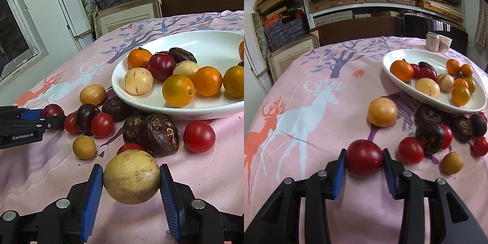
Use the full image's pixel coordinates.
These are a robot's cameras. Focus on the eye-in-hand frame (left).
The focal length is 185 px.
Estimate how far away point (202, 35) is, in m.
0.321
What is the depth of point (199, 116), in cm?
16.6
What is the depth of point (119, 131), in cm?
22.9
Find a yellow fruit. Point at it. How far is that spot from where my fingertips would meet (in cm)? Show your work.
Where the fingertips would meet: at (133, 173), depth: about 12.9 cm
Yellow fruit: at (131, 176), depth: about 11.1 cm
Forward = object depth - fingertip depth = 11.1 - 12.9 = -1.8 cm
Right of the fingertips: about -0.1 cm
Down from the fingertips: about -0.3 cm
Straight-line distance = sqrt(forward^2 + right^2 + down^2) = sqrt((-1.8)^2 + (-0.1)^2 + (-0.3)^2) = 1.8 cm
